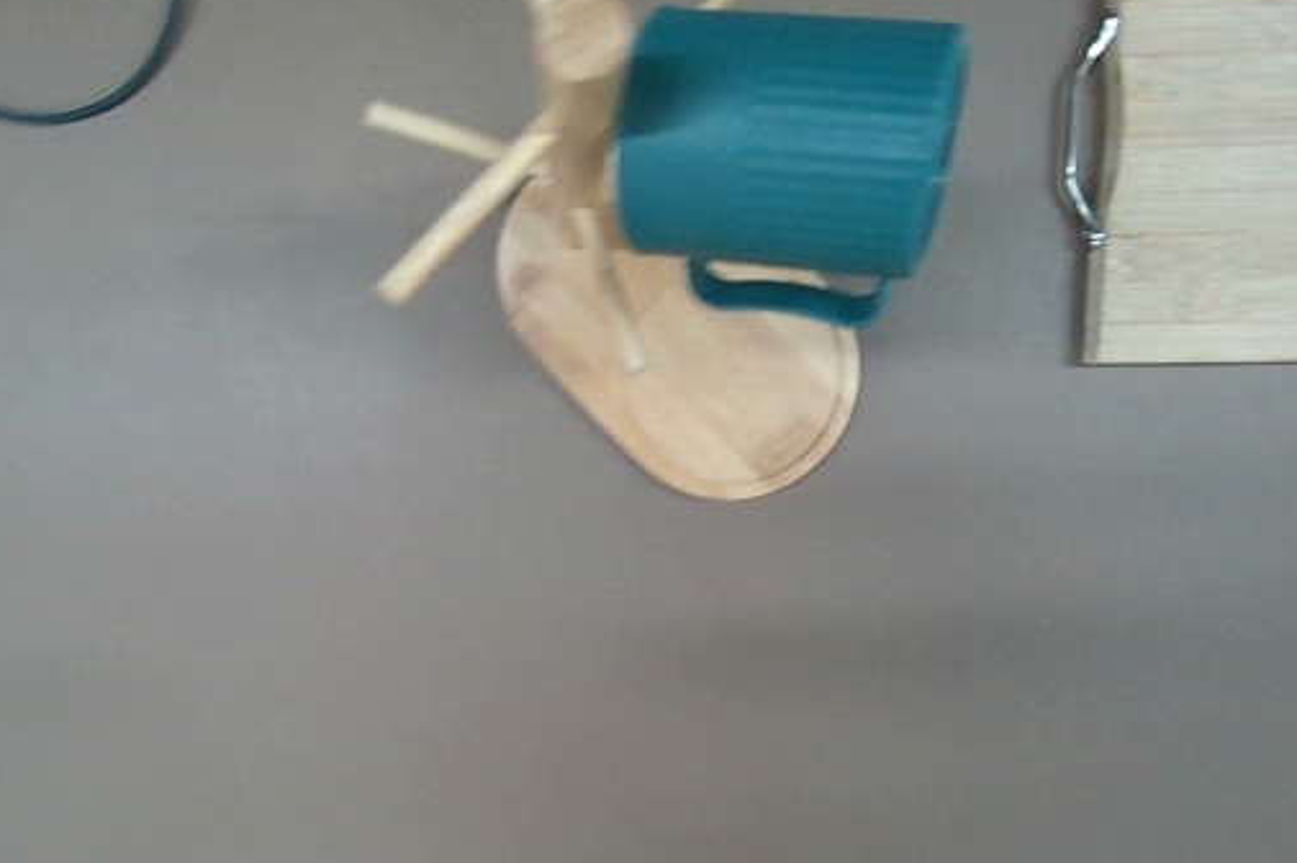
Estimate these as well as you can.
Tell me the width of the cup near [787, 139] in the real world. Use centimetres.
10.1

How do the cup near [787, 139] and the cutting board near [1216, 268] compare, which is closer to the camera?
cup

